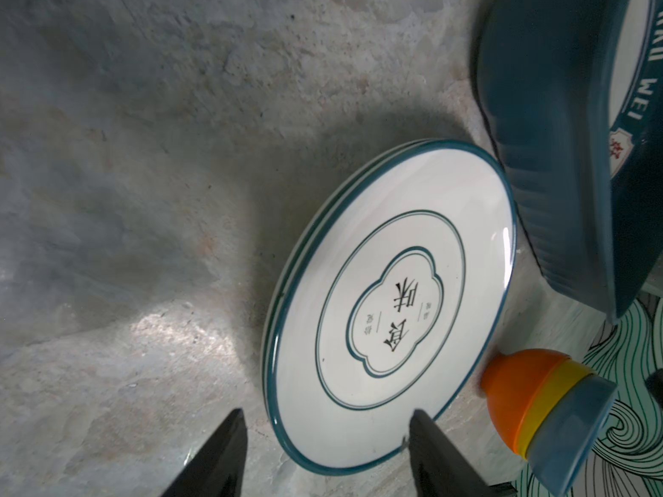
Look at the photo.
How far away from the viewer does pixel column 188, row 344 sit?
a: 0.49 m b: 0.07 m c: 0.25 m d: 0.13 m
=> d
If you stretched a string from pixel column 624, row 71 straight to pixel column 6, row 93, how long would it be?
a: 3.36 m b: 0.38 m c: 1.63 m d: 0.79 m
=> b
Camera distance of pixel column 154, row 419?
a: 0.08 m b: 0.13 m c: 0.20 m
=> b
